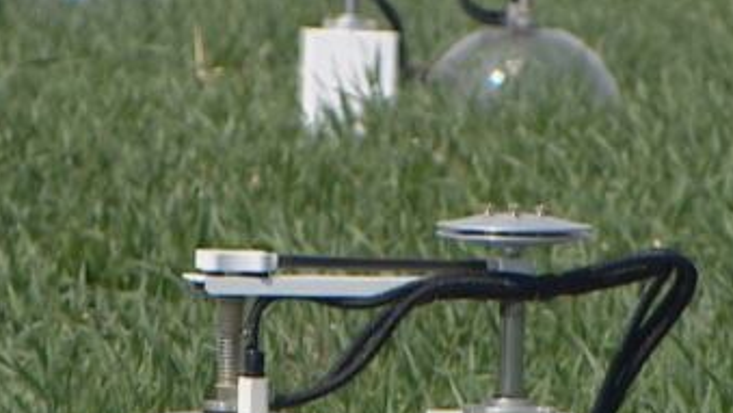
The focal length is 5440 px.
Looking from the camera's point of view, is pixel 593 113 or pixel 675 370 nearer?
pixel 675 370

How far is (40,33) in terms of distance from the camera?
18.8 metres

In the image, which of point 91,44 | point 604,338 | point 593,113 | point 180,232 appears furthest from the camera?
point 91,44

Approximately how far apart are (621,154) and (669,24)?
7473 millimetres

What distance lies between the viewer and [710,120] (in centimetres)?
1507

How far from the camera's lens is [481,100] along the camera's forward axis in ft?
50.2

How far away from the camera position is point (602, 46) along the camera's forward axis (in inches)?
763

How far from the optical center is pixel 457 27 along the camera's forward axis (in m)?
21.1

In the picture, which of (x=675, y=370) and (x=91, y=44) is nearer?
(x=675, y=370)

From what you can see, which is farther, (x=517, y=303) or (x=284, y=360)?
(x=284, y=360)

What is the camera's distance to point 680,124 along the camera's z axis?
15.0m

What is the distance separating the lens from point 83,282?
11.0m

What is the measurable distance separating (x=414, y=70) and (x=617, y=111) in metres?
1.18

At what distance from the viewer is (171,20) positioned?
793 inches

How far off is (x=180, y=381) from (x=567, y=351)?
105 centimetres

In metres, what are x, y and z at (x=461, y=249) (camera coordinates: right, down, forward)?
(0.20, 0.09, 11.33)

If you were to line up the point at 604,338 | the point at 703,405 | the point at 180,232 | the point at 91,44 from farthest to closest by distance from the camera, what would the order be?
the point at 91,44 → the point at 180,232 → the point at 604,338 → the point at 703,405

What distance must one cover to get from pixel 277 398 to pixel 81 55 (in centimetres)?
1136

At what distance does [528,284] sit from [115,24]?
1303cm

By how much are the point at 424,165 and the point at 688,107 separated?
7.33ft

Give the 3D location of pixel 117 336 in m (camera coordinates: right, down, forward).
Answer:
(-0.46, 0.24, 10.11)

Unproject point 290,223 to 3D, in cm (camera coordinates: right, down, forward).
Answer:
(-17, 4, 1228)

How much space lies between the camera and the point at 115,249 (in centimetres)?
1161
